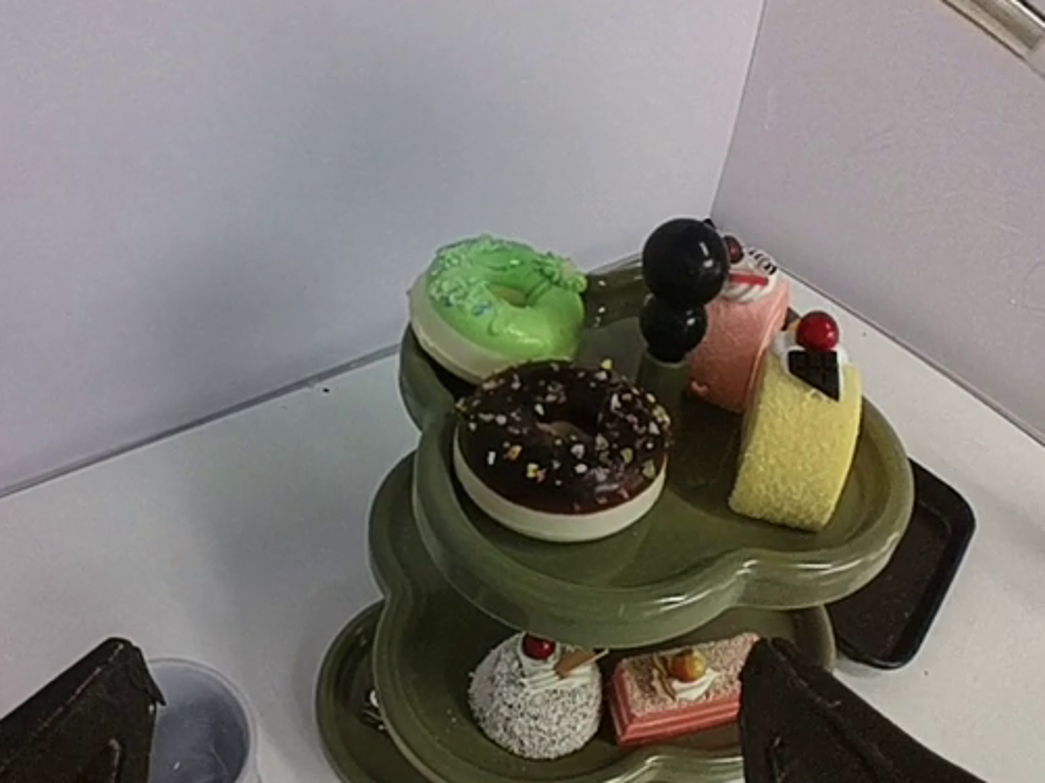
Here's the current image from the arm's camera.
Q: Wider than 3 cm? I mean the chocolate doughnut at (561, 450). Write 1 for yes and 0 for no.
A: 1
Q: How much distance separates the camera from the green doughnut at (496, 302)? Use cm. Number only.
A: 25.5
